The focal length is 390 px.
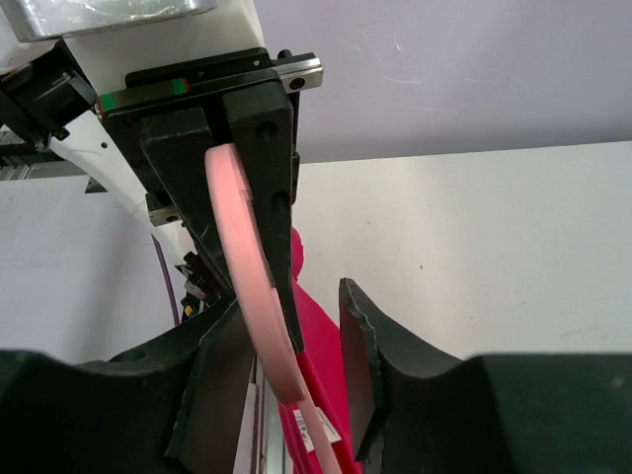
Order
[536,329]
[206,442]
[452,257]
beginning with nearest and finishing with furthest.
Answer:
[206,442]
[536,329]
[452,257]

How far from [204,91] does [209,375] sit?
0.094 metres

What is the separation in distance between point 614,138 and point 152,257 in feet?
3.056

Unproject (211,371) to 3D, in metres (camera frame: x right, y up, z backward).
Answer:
(-0.022, -0.027, -0.080)

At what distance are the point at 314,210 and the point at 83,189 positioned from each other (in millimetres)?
484

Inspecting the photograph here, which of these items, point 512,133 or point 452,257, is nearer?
point 452,257

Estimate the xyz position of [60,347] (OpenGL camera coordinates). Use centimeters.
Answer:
(-39.1, -15.9, -58.5)

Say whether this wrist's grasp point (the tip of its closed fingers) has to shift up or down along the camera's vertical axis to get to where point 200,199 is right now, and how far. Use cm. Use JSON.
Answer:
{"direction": "up", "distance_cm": 3.3}

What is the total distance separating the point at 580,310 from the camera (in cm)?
55.4

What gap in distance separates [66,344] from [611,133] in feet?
3.492

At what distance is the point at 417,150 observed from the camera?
2.608ft

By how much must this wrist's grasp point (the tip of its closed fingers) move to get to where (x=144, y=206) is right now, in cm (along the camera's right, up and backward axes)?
(-19.2, 5.8, -29.5)

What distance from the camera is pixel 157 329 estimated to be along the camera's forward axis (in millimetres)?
591

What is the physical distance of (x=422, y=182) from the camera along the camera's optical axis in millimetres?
723

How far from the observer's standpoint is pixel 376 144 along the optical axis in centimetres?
78.0

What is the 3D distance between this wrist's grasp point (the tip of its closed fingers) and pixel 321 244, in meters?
0.509

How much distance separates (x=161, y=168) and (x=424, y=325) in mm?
500

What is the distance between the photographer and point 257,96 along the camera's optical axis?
0.130 metres

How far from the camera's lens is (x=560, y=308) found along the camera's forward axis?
558 mm

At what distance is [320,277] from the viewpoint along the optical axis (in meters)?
0.620

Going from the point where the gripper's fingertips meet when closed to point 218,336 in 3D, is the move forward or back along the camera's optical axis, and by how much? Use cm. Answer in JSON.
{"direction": "back", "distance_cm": 6.1}

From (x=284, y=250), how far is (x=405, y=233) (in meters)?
0.517

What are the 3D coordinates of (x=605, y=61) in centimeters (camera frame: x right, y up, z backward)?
(48.8, 30.6, -64.5)

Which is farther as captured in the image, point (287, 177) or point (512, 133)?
point (512, 133)

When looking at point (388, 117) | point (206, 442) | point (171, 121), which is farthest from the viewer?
point (388, 117)

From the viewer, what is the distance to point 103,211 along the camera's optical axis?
2.442 ft
